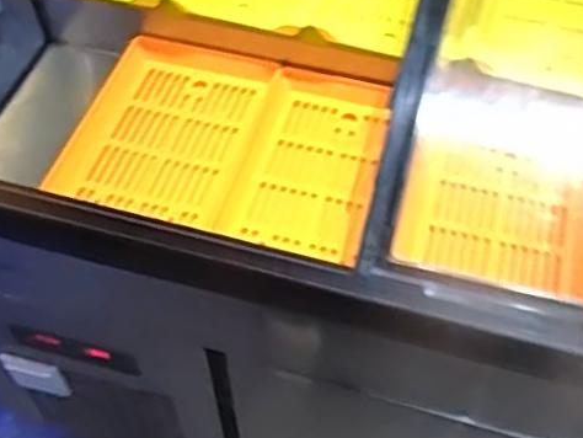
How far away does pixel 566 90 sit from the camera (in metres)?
0.91

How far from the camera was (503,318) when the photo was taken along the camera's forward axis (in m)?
0.71

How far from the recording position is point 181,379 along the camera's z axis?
1011 millimetres

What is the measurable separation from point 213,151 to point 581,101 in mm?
451

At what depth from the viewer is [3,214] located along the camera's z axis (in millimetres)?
809

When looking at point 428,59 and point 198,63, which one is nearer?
point 428,59

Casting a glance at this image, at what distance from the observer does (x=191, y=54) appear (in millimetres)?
1048

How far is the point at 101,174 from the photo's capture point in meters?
0.96

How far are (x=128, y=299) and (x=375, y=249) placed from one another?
1.003ft

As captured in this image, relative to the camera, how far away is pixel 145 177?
0.96 metres

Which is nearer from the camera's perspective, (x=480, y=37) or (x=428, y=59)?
(x=428, y=59)

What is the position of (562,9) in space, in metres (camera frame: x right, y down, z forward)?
(0.346, -0.267, 0.981)

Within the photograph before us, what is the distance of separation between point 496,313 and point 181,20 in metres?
0.57

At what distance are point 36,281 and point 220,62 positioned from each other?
0.38 m

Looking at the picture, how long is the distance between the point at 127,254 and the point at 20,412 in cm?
70.0

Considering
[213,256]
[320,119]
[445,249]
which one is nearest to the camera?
[213,256]

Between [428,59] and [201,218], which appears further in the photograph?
[201,218]

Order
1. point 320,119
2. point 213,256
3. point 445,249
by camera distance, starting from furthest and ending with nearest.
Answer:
point 320,119, point 445,249, point 213,256

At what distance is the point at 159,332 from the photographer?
3.045ft

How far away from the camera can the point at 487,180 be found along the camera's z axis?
0.94 metres

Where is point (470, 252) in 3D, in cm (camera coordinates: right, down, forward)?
(20.6, 3.9, 88.5)

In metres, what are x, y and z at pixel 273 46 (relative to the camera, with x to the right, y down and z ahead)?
(-0.023, -0.223, 1.003)

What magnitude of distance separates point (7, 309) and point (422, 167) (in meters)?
0.54
